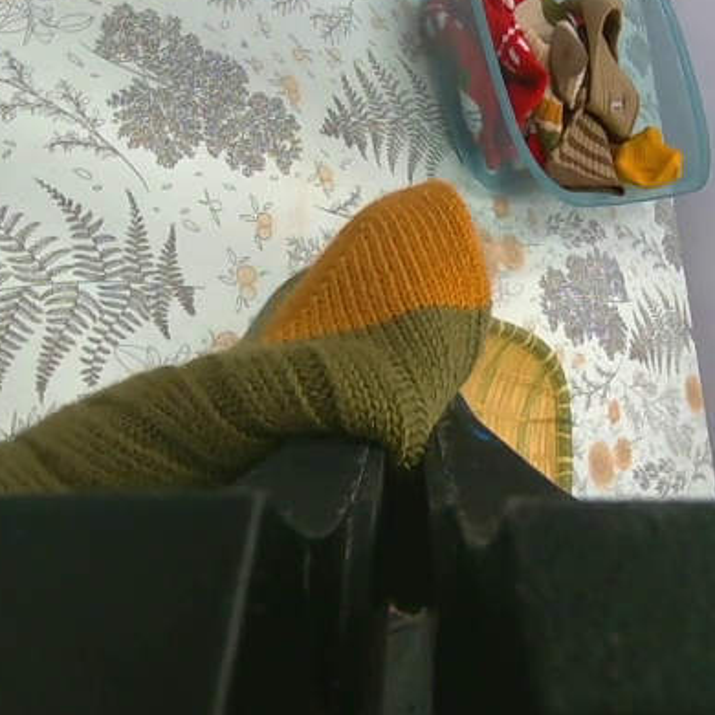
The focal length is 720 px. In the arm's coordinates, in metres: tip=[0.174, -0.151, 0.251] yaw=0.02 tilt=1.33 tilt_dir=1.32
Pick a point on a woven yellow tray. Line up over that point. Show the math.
Woven yellow tray: at (519, 391)
Going straight down, the gripper lands at: (4, 450)
Offset right in the picture ≈ 0.332 m
Offset up in the picture ≈ 0.068 m
Picture right, in the arm's axes = (cos(yaw), sin(yaw)) = (cos(0.02), sin(0.02)) = (1.000, 0.020)
Picture up, in the arm's axes = (-sin(yaw), cos(yaw)) = (-0.020, 1.000)
Move = offset right * picture right + offset up * picture up = 0.332 * (1.000, 0.020) + 0.068 * (-0.020, 1.000) = (0.331, 0.075) m
Goal = tip + move = (0.174, -0.151) + (0.331, 0.075) = (0.505, -0.076) m
Distance to move = sqrt(0.331^2 + 0.075^2) = 0.339 m
Lined up before the move (within 0.02 m)? 0.339 >= 0.02, so no
